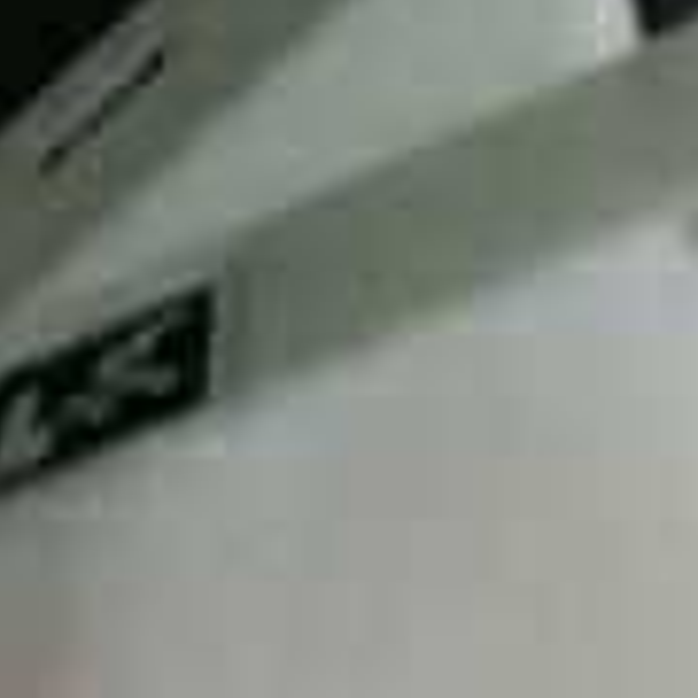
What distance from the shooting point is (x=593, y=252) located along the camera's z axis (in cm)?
8.8

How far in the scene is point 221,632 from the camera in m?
0.090

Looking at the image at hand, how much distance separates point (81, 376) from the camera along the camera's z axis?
0.335 feet

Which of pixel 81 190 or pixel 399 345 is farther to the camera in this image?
pixel 81 190

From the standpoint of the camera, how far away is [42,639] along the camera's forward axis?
0.290ft

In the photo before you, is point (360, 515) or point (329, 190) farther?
point (329, 190)

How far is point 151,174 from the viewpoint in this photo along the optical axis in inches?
4.94

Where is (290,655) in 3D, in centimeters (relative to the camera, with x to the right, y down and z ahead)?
(-0.4, 1.3, 9.1)

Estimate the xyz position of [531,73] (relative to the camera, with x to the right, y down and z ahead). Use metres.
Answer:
(0.018, -0.015, 0.121)

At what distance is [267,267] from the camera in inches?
4.28

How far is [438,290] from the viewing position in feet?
0.301

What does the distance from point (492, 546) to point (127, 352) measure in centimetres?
3.3

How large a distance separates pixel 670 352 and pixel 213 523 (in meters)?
0.034

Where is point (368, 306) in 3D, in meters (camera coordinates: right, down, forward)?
(0.001, -0.002, 0.094)

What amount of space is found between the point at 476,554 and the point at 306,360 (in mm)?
15

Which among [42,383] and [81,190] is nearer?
[42,383]

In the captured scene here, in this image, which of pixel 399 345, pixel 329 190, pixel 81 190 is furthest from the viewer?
pixel 81 190

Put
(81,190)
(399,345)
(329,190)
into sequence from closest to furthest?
(399,345) < (329,190) < (81,190)

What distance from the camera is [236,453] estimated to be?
0.088m

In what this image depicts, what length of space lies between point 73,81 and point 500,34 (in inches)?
4.80

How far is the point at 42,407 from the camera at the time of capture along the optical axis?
0.100 m

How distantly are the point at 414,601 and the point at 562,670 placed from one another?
12 mm
